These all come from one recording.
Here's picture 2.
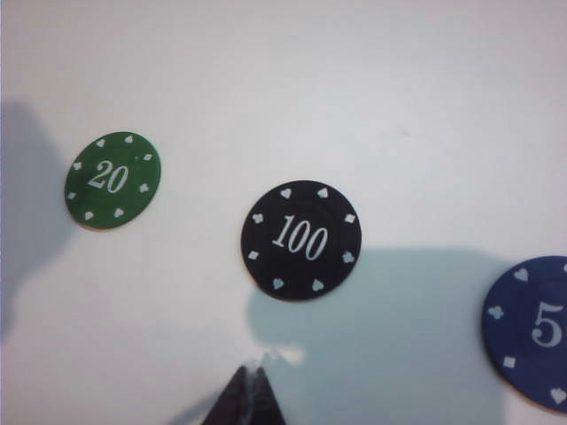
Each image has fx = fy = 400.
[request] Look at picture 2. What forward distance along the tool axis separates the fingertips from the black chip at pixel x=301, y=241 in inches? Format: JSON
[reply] {"result_in": 1.6}
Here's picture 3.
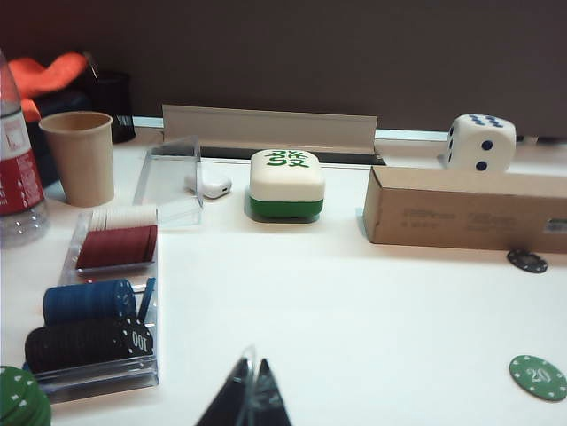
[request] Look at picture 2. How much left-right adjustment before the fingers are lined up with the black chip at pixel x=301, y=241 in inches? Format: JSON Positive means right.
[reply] {"right_in": 0.5}
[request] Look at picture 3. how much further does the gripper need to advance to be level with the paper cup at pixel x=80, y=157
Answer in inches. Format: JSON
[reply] {"result_in": 13.8}
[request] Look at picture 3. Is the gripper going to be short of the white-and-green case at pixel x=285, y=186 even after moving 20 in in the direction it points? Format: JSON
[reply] {"result": false}
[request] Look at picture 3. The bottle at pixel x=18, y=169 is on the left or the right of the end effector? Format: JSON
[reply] {"result": "left"}
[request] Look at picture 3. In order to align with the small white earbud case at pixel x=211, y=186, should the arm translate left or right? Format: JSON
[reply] {"result": "left"}
